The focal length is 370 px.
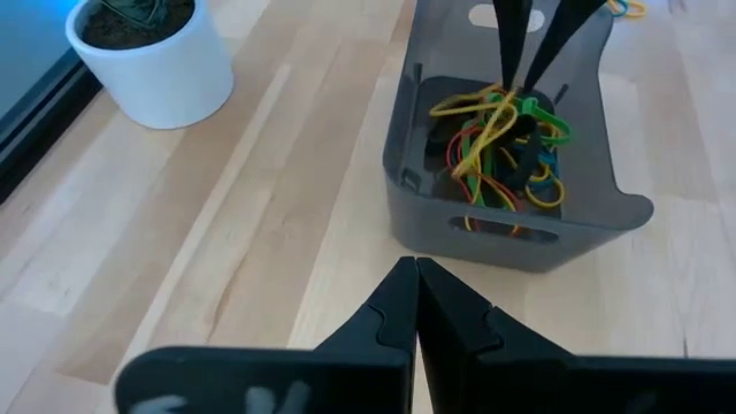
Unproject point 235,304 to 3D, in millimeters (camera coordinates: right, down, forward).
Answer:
(-87, 59, 237)

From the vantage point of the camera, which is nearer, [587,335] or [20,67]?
[587,335]

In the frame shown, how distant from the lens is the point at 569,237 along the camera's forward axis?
193 millimetres

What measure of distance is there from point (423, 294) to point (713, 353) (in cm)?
24.8

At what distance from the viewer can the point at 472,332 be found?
0.064 metres

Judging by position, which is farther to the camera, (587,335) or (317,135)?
(317,135)

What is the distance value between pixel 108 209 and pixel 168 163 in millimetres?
53

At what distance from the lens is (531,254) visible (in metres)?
0.222

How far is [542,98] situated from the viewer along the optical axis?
0.326 metres

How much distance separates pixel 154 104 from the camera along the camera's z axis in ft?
0.938

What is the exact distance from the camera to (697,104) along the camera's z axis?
0.329 meters

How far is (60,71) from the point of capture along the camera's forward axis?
12.47 inches

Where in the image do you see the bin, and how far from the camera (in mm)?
[505, 219], 184 mm

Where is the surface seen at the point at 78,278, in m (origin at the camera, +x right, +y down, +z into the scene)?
(-0.194, 0.045, 0.244)

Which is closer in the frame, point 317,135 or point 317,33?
point 317,135

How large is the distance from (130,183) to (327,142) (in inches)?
6.06

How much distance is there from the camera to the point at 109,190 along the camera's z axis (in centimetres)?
27.9

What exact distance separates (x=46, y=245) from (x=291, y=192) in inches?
6.77
